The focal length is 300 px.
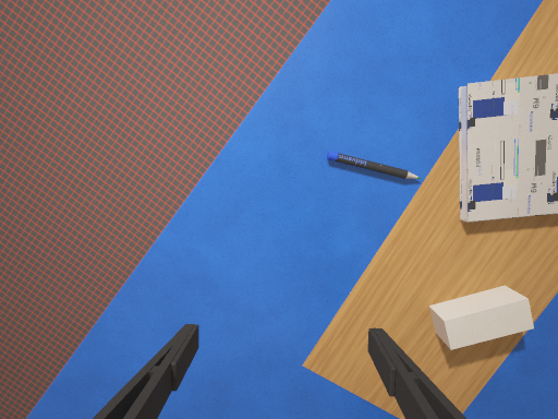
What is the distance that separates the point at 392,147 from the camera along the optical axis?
0.324 meters

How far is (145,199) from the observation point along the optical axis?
127.3cm

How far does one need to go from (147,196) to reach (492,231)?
4.046ft

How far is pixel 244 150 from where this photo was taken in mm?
328

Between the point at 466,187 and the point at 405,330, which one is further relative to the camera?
the point at 405,330

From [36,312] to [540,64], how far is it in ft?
6.049

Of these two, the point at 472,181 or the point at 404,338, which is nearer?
the point at 472,181

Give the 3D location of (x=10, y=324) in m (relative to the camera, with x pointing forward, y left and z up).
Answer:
(1.376, 1.239, -0.530)

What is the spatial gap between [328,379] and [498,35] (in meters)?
0.424

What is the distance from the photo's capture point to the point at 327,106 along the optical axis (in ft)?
1.046

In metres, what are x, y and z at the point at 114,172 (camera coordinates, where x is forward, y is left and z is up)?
(1.258, 0.692, 0.154)

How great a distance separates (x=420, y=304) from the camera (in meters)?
0.351

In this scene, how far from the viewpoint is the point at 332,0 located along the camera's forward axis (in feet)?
0.993

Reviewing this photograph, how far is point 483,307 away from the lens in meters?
0.320

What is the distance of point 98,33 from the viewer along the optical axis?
117.4cm

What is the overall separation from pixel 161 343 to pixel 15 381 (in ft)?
5.467

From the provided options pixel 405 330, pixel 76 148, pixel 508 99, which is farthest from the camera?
pixel 76 148
